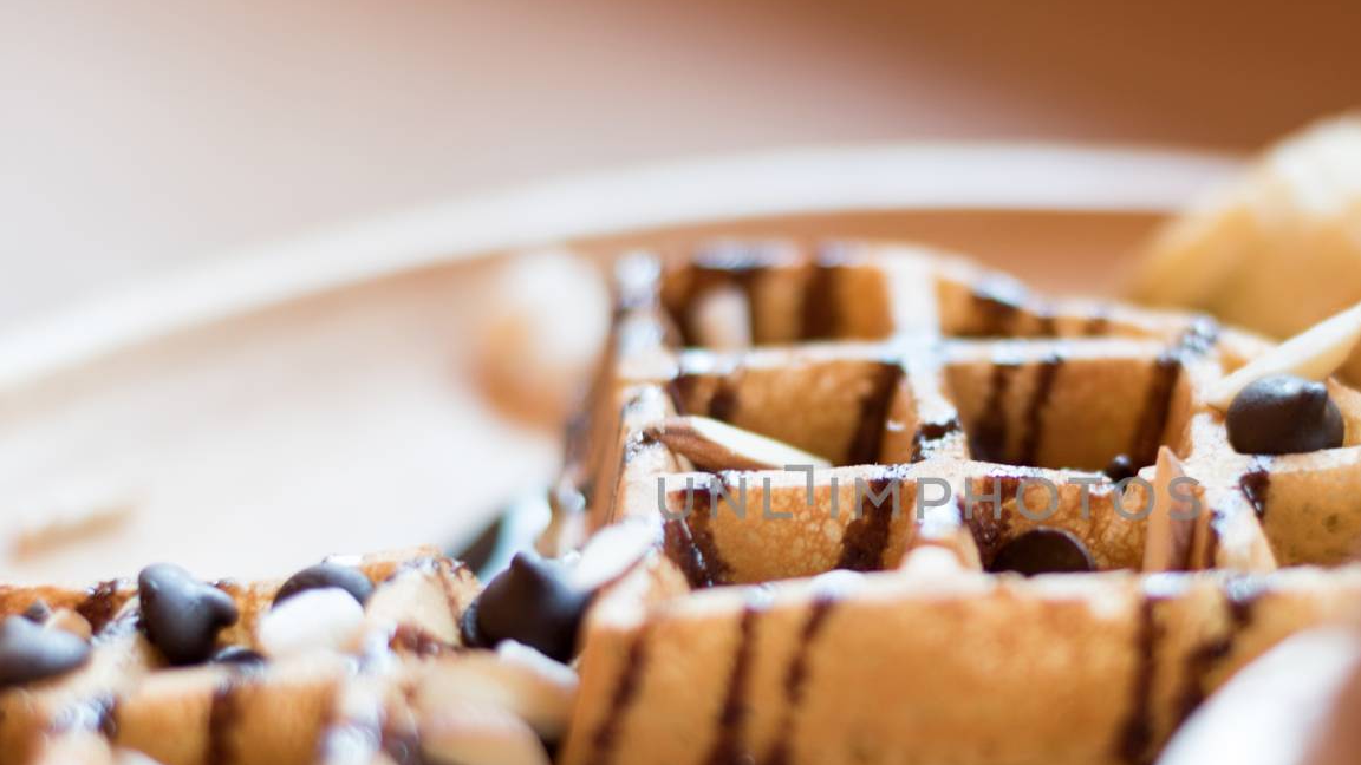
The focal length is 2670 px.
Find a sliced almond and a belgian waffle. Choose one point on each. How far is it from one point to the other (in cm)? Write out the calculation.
Sliced almond: pixel (729, 448), depth ≈ 23.2 cm
Belgian waffle: pixel (896, 555), depth ≈ 22.3 cm
Offset in the image plane ≈ 1.7 cm
Depth offset = 23.2 − 22.3 = 0.9 cm
Straight-line distance = √(offset in the image plane² + depth offset²) = √(1.7² + 0.9²) = 1.9 cm
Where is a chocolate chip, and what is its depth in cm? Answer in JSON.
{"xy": [528, 608], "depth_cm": 20.9}
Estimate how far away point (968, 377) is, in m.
0.247
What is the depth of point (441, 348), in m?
0.328
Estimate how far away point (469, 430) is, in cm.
31.2
